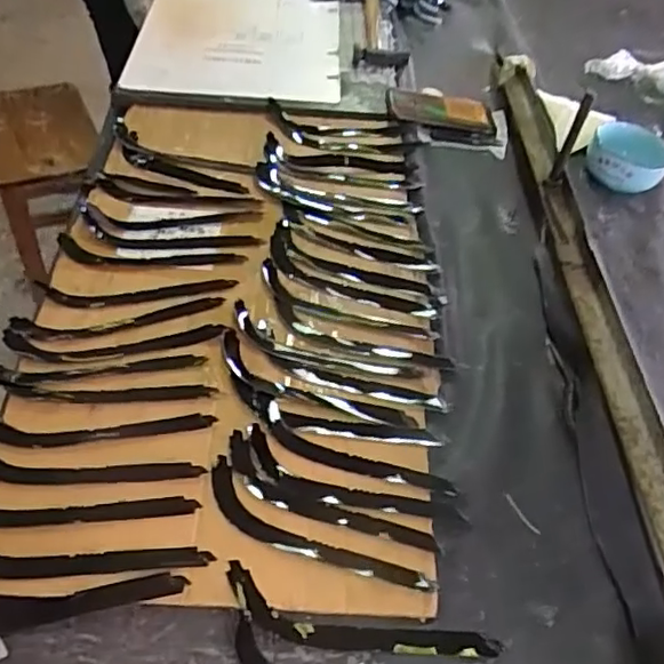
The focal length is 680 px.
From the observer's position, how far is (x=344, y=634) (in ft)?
1.70

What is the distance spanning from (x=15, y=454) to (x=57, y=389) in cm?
7.5

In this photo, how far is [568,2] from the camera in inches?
54.73

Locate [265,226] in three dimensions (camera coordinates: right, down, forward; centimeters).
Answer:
(-8.2, -12.8, 84.4)

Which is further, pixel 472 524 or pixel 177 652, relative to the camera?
pixel 472 524

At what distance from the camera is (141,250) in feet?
2.63

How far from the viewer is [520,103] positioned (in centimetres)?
102.9

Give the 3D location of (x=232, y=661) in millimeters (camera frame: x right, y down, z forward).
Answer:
(-75, 247, 497)

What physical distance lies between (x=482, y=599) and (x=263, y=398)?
272mm

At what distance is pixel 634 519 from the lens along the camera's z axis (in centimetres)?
57.8

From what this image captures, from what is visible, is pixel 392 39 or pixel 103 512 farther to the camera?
pixel 392 39

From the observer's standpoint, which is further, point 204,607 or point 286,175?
point 286,175

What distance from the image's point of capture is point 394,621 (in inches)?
20.67

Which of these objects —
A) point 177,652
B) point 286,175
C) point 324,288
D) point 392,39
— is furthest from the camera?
point 392,39

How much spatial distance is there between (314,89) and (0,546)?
821 millimetres

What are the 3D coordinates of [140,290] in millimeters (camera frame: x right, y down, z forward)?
(-214, -46, 759)

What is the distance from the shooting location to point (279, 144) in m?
0.96

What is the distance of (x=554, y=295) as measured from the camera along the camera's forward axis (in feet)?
2.53

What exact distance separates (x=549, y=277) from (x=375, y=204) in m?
0.24

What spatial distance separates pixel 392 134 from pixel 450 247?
24.5 centimetres

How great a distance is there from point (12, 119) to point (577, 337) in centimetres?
145.0

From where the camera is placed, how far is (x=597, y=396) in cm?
67.1

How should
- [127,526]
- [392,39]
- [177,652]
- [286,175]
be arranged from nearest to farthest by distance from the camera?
[177,652] < [127,526] < [286,175] < [392,39]
